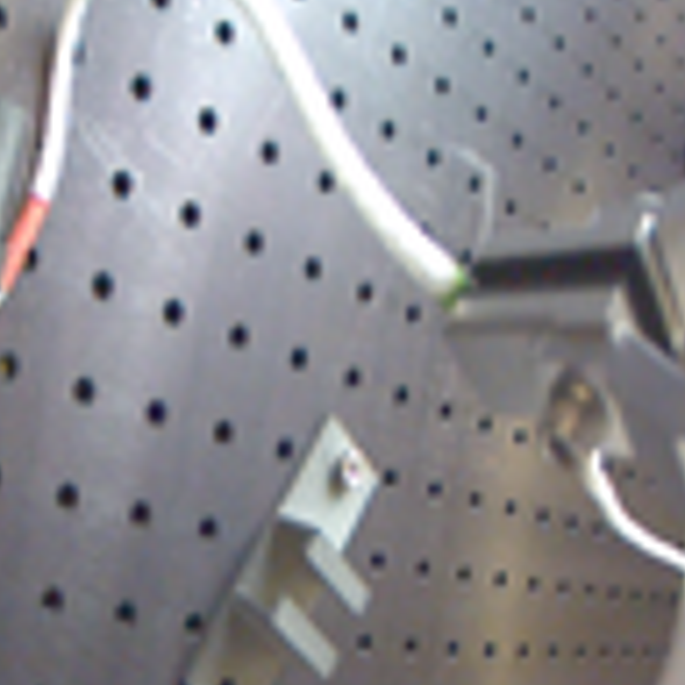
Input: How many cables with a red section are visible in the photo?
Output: There is one cable with a red section.
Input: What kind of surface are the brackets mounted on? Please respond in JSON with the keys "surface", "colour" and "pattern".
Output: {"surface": "perforated panel", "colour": "grey", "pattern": "regular rows of small round holes"}
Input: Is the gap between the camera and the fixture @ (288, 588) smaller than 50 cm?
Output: Yes.
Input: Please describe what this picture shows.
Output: The picture shows a blurry close view of a grey perforated panel with metal brackets mounted on it and several white cables, one of which has a red section.
